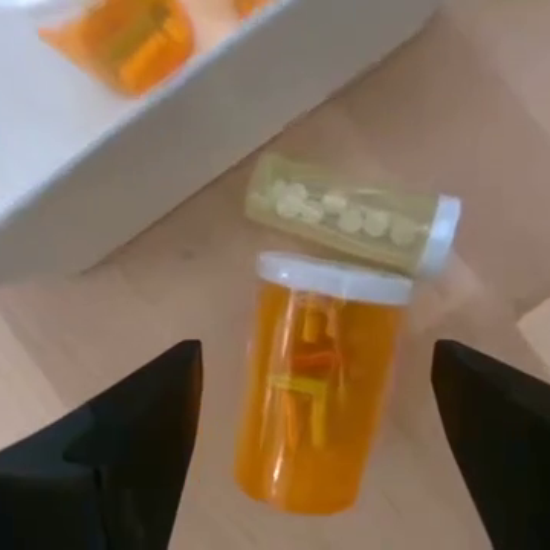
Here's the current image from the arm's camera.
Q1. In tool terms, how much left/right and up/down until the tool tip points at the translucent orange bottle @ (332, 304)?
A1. 2 millimetres right / 4 millimetres up

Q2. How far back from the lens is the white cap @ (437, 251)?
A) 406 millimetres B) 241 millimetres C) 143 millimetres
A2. C

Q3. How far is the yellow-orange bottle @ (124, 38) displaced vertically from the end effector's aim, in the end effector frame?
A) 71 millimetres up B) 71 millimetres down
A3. A

